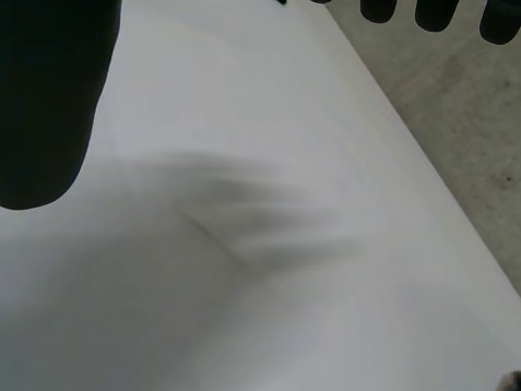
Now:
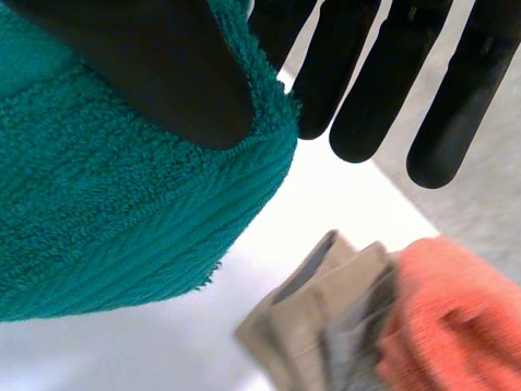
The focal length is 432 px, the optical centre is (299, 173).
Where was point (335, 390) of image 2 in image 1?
out of view
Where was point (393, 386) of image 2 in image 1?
out of view
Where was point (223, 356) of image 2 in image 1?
out of view
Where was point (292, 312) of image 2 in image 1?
out of view
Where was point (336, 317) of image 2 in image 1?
out of view
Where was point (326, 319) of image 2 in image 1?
out of view
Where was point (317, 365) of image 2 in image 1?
out of view
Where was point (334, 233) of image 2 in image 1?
out of view
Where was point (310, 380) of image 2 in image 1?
out of view
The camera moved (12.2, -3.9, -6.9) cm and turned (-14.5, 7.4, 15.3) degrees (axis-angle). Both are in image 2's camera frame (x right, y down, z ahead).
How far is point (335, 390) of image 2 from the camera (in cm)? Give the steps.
In image 1: out of view, so can't triangulate
Estimated depth ≈ 27.8 cm
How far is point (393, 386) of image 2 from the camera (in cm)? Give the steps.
In image 1: out of view, so can't triangulate
Estimated depth ≈ 24.9 cm
